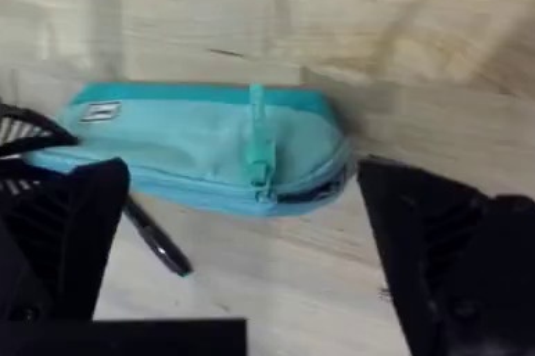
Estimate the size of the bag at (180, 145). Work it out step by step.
Actual size ≈ 18.5 cm
Edge pixels: (79, 138), (350, 157)
Apparent size = √((350 - 79)² + (157 - 138)²) = 272 px
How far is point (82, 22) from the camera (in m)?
0.426
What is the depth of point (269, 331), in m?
0.410
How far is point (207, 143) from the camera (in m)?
0.316
